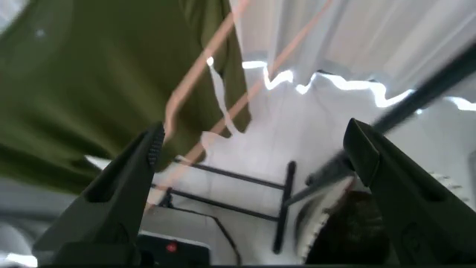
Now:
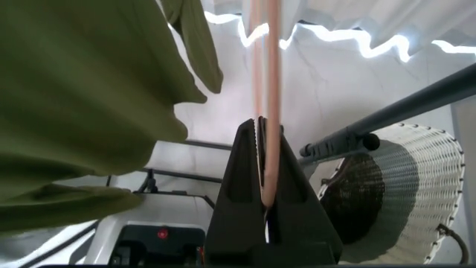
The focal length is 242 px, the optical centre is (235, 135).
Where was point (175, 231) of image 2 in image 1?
[184, 246]
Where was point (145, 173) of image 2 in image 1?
[163, 192]
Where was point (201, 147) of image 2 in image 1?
[217, 174]
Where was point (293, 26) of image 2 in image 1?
[312, 74]
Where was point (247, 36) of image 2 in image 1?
[270, 80]
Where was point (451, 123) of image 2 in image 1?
[467, 175]
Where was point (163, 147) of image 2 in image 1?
[185, 171]
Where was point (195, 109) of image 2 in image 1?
[216, 140]
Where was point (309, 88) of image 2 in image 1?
[324, 130]
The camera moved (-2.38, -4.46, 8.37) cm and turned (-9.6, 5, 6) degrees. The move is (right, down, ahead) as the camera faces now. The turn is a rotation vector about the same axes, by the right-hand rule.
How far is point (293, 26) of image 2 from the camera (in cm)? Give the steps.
In image 1: (312, 74)
Lens distortion: small
With the camera's turn undone = (312, 74) rotated by (9.6, -5, -6) degrees = (284, 23)
Parallax in x = 284 - 293 = -9 px, too small to triangulate
Estimated depth: about 105.9 cm
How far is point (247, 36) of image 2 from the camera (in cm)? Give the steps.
In image 1: (270, 80)
Lens distortion: small
With the camera's turn undone = (270, 80) rotated by (9.6, -5, -6) degrees = (242, 33)
Parallax in x = 242 - 247 = -5 px, too small to triangulate
Estimated depth: about 113.5 cm
